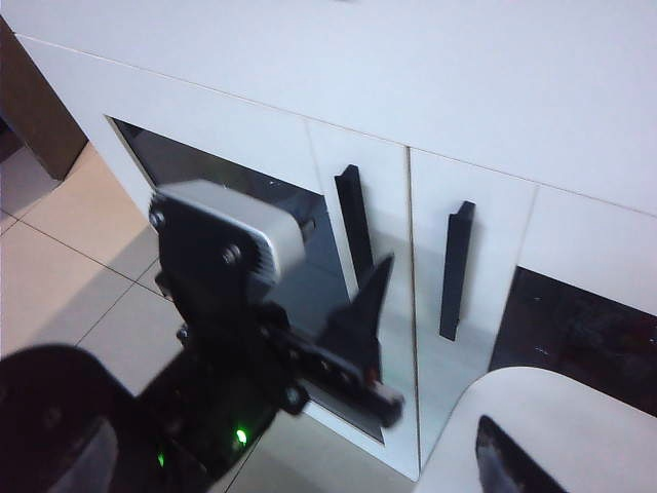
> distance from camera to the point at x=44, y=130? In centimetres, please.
160.0 centimetres
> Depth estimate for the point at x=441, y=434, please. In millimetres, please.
267 millimetres
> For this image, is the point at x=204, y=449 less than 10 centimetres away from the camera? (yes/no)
no
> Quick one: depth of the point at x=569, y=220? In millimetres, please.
230 millimetres
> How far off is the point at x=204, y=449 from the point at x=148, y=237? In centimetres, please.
138.4 centimetres
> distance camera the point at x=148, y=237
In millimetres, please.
1483 millimetres
